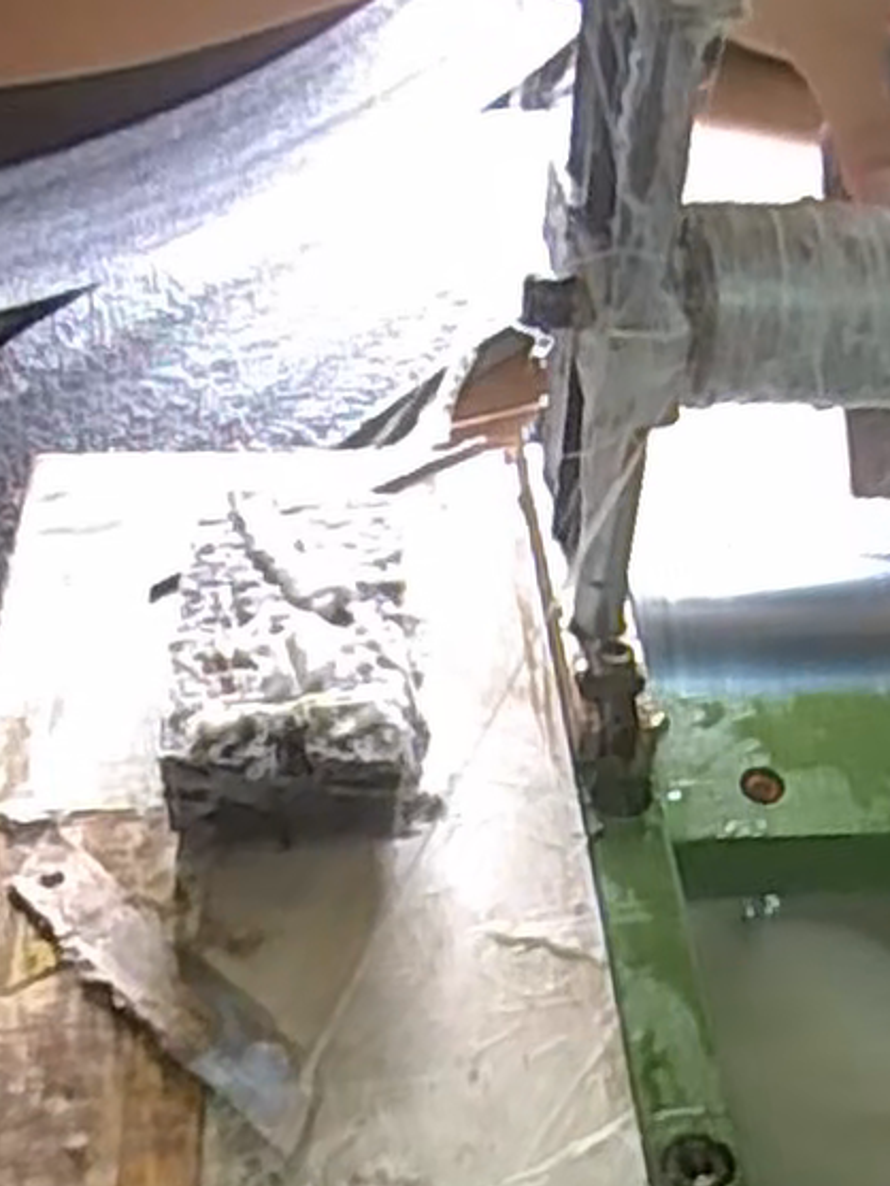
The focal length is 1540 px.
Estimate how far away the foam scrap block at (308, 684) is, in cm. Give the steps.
Edges: (284, 495), (284, 837)
Actual size ~ 8.4 cm
Apparent size = 837 - 495 = 342 px
Distance from the camera = focal length * actual size / apparent size = 1540 * 8.4 / 342 = 37.8 cm
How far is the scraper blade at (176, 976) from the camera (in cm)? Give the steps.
Edges: (22, 859), (309, 1122)
Actual size ~ 8.2 cm
Apparent size = sqrt((309 - 22)**2 + (1122 - 859)**2) = 389 px
Distance from the camera = focal length * actual size / apparent size = 1540 * 8.2 / 389 = 32.5 cm
